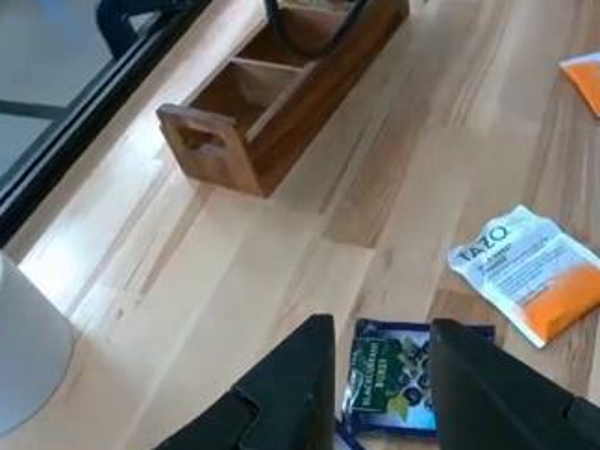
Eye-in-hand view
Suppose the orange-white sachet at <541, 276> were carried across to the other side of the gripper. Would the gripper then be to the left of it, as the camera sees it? No
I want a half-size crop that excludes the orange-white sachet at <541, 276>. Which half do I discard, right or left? Right
